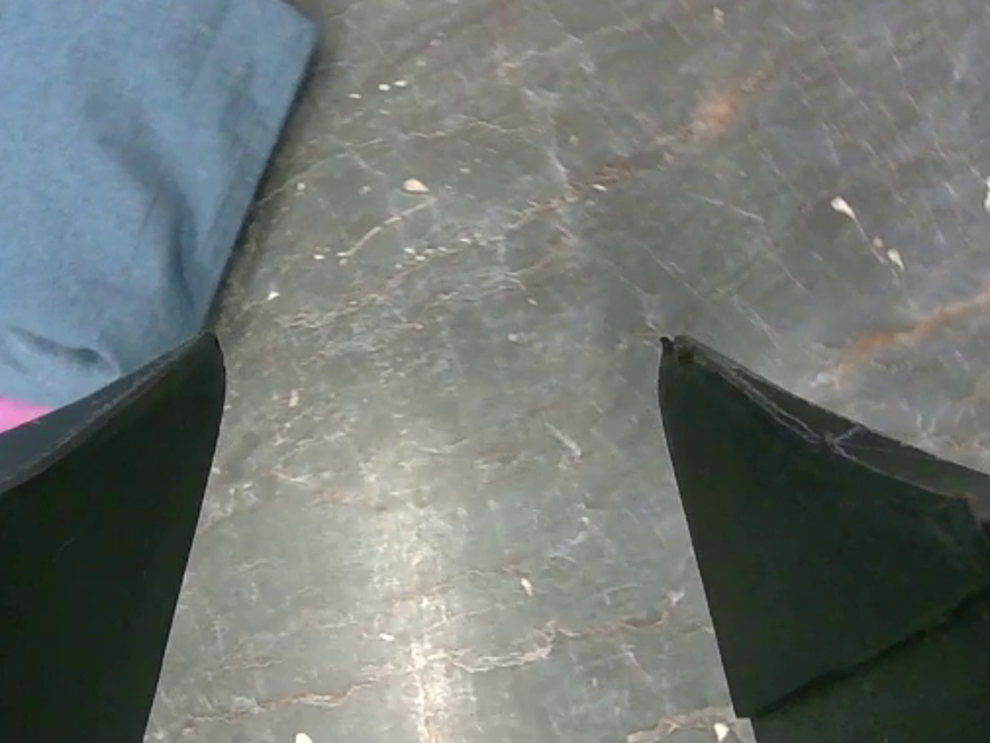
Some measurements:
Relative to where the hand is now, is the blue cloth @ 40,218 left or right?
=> left
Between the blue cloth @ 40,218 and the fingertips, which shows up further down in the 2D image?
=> the fingertips
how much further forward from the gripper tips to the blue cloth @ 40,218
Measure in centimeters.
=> approximately 13.3cm
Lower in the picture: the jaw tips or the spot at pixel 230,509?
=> the spot at pixel 230,509
